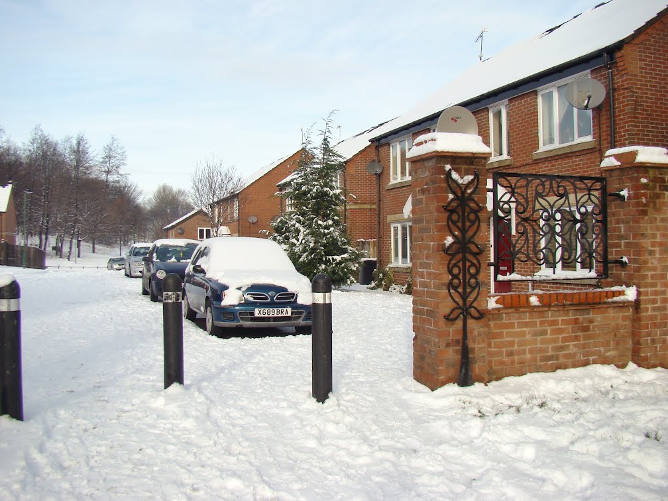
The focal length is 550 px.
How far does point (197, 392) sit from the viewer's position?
4839mm

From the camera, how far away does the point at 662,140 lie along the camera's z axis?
35.4 ft

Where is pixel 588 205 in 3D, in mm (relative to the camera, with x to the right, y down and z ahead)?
(5353, -941, 11542)

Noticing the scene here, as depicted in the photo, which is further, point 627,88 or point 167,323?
point 627,88

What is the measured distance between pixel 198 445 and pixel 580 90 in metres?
9.22

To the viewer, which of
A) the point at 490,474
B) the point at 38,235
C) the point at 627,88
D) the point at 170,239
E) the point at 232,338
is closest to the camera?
the point at 490,474

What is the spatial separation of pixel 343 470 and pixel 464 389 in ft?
5.84

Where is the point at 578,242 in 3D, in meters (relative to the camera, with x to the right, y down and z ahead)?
(2.71, -0.09, 6.08)

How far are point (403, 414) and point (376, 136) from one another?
17257 millimetres

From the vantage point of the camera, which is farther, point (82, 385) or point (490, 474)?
point (82, 385)

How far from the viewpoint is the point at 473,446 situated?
364 centimetres

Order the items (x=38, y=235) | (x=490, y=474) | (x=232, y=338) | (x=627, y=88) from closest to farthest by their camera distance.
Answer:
(x=490, y=474) → (x=232, y=338) → (x=627, y=88) → (x=38, y=235)

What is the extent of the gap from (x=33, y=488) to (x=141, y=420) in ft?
3.85

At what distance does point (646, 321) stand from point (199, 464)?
183 inches

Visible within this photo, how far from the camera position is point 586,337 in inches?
212

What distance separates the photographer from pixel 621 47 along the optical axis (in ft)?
34.9

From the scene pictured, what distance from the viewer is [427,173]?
4842 mm

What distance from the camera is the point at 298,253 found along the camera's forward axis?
55.4ft

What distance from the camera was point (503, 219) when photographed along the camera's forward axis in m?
5.11

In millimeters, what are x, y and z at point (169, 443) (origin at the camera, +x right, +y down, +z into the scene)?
(-1107, 1304, 3716)

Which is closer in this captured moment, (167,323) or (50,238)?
(167,323)

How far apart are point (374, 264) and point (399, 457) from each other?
1881 centimetres

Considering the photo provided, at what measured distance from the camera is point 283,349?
7.04 metres
